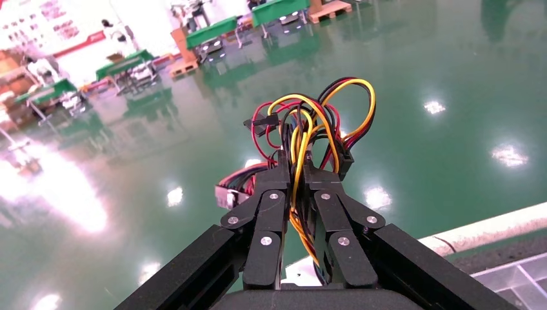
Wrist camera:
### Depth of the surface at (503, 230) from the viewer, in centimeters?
It's about 35.5 centimeters away.

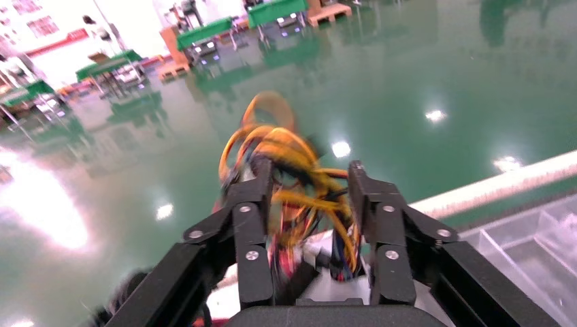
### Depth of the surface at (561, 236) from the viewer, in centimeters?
It's about 34.6 centimeters away.

